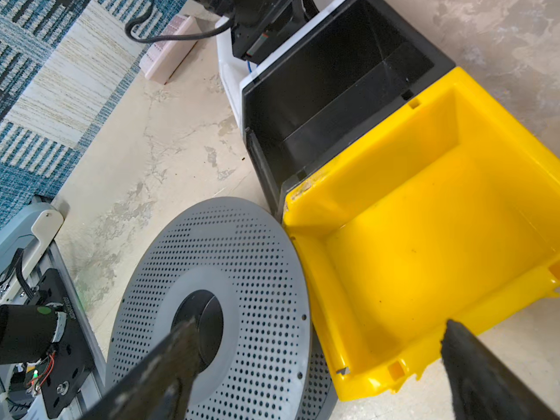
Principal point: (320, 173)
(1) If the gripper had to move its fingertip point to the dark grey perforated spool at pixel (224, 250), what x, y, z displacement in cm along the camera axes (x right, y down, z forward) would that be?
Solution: (-7.6, 0.6, 14.2)
